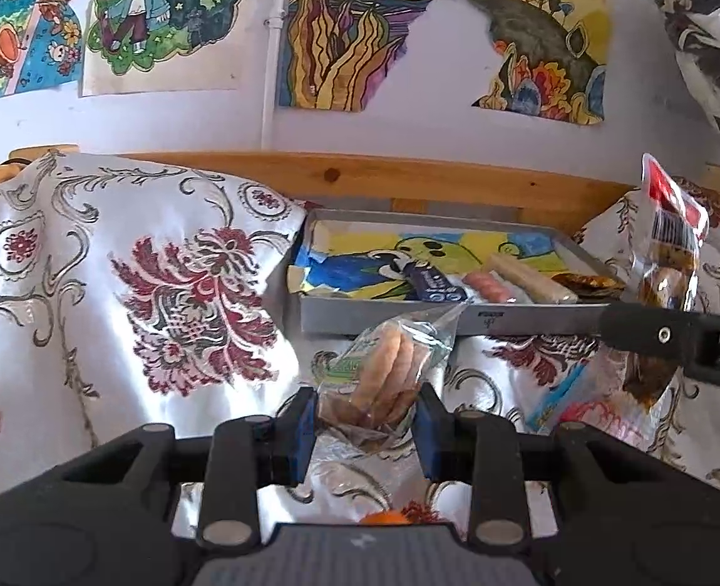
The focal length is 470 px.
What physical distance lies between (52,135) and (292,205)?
44.0 centimetres

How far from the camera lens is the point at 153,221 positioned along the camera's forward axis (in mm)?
406

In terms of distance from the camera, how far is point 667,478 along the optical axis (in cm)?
6.6

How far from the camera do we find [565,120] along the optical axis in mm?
669

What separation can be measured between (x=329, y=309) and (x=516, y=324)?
171 millimetres

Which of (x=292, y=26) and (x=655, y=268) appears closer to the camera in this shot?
(x=655, y=268)

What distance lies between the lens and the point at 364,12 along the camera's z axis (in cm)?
59.3

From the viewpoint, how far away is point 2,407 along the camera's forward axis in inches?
9.20

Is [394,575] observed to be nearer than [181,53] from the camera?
Yes

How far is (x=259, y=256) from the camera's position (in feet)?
1.457

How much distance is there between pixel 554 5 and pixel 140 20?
2.143 feet

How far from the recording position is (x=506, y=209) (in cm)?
63.6

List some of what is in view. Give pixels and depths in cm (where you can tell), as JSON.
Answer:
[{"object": "blue-edged snack packet", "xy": [580, 405]}, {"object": "pale roll", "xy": [533, 279], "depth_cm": 46.2}, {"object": "grey tray", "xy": [518, 323], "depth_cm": 41.1}, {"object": "pink sausage", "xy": [486, 282], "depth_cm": 45.3}, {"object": "flowered white-and-red cloth", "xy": [67, 301], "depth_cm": 28.7}, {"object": "wooden rail", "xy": [361, 173], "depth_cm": 60.5}]

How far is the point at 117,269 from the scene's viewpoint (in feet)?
1.143

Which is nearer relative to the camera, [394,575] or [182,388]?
[394,575]

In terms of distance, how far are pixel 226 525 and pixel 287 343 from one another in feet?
1.153

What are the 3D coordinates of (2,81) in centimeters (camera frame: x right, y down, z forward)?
(-60.9, -35.5, 55.1)

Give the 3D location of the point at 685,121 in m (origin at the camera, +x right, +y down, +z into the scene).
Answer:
(0.615, -0.321, 0.676)
